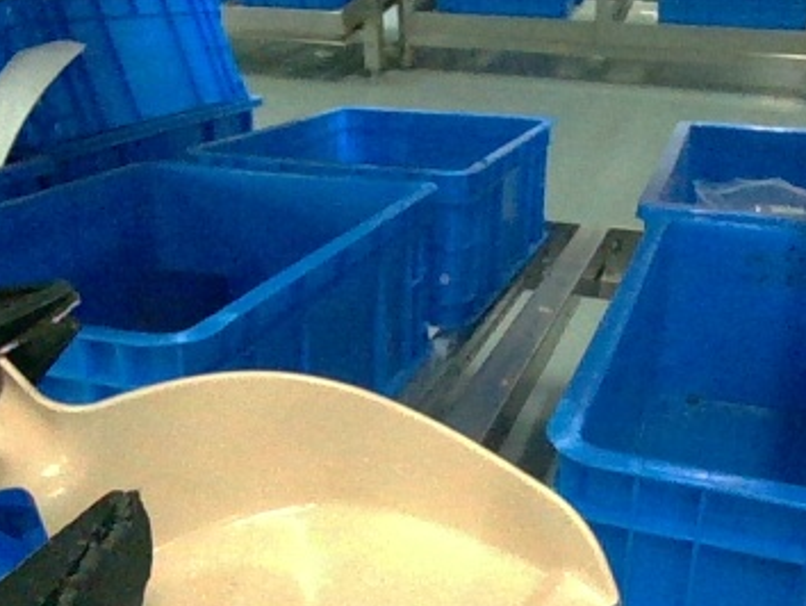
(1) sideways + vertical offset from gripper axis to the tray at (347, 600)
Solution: left: 4.0 cm, down: 16.9 cm
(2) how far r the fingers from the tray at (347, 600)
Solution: 22.7 cm
